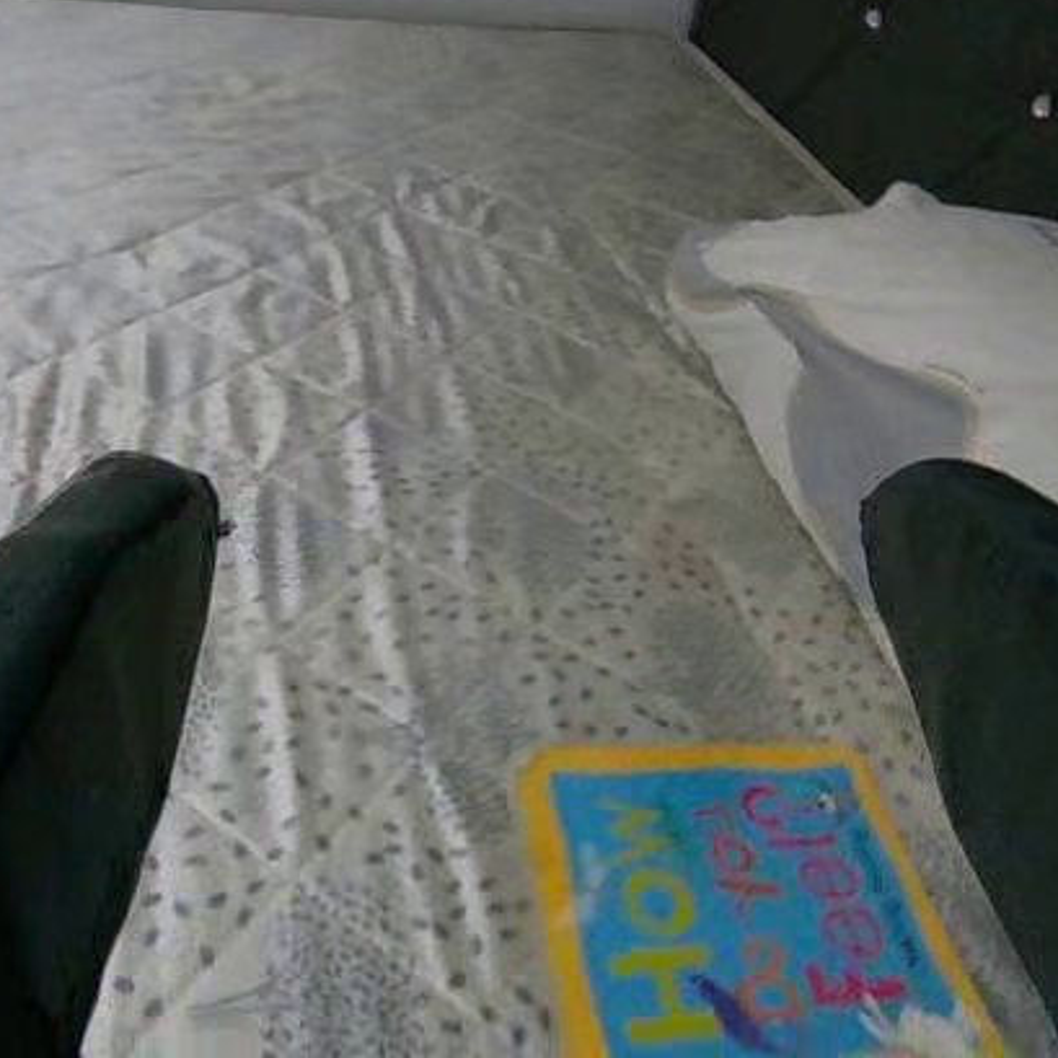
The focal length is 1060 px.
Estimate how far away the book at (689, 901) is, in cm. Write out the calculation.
Physical size ≈ 18.6 cm
Edges: (539, 901), (927, 901)
Size in the image = 927 - 539 = 388 px
Distance = focal length × physical size / size in the image = 1060 × 18.6 / 388 = 50.8 cm
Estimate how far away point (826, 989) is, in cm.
45.4
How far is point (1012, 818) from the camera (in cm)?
8.2
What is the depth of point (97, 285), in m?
0.828
